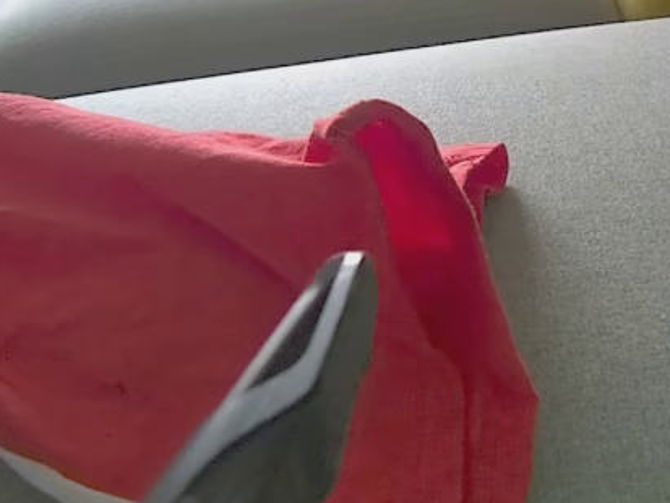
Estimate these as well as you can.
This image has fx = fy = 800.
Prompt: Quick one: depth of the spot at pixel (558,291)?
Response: approx. 254mm

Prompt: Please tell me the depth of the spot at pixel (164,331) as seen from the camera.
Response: approx. 243mm

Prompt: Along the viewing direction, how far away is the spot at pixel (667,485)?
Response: approx. 195mm

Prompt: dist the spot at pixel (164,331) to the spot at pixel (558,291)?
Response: approx. 117mm

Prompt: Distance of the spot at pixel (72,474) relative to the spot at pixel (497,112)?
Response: approx. 219mm

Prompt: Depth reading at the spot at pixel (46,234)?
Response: approx. 265mm

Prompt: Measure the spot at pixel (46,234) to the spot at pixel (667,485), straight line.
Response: approx. 191mm

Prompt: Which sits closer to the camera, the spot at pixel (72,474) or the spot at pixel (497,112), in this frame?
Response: the spot at pixel (72,474)

